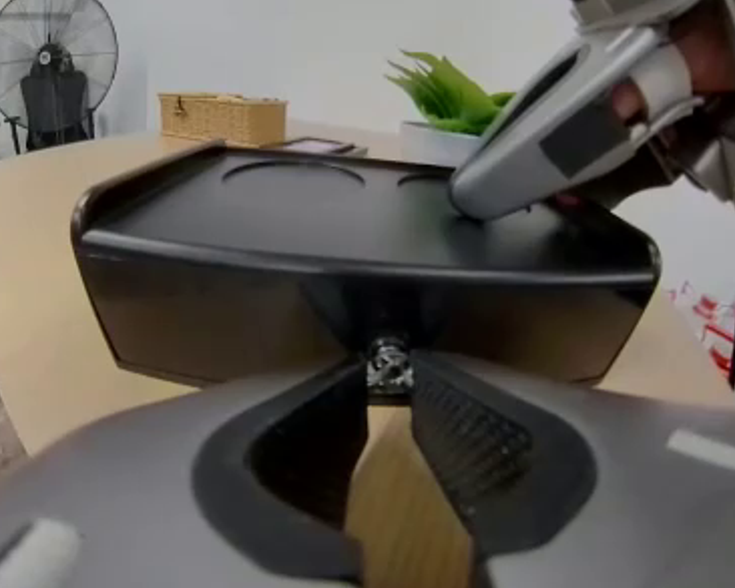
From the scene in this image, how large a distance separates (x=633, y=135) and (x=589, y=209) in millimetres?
79

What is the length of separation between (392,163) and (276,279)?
0.419 ft

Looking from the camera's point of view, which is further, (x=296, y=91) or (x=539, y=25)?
(x=296, y=91)

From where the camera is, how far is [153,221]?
4.30 inches

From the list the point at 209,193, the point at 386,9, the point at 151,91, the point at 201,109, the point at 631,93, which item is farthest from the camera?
the point at 151,91

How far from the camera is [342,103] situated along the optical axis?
0.876 metres

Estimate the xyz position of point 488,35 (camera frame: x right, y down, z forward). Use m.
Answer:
(0.350, -0.704, 0.602)

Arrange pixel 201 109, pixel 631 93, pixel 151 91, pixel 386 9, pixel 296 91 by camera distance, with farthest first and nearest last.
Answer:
pixel 151 91, pixel 296 91, pixel 386 9, pixel 201 109, pixel 631 93

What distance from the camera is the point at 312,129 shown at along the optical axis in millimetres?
751

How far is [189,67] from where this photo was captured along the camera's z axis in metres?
1.017

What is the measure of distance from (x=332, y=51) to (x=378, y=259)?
1.041 meters

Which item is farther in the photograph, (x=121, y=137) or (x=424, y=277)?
(x=121, y=137)

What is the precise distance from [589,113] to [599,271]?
71 mm

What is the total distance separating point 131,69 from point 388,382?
2142mm

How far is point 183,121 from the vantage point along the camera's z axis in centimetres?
52.1

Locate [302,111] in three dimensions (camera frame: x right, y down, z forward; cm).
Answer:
(-24.6, -65.2, 94.5)

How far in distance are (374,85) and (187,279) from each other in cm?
97.2

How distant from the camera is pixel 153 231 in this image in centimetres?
9.2

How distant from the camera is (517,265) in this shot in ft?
0.369

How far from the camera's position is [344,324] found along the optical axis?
0.383ft

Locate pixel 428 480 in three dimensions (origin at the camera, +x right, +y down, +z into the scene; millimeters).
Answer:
(22, 72, 111)

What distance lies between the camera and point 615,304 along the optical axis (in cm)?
11.5
